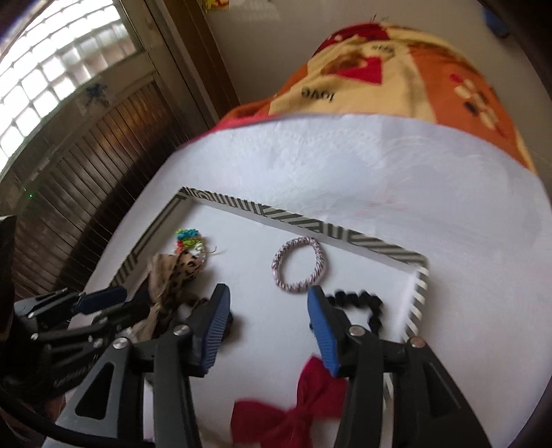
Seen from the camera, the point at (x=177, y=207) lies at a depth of 301 millimetres.
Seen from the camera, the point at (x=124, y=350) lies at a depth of 56 millimetres.
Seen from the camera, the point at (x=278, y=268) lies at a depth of 219 millimetres.
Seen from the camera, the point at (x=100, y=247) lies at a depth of 403 millimetres.
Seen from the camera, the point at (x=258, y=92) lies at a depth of 579 millimetres.
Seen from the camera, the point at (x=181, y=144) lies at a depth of 552 millimetres.
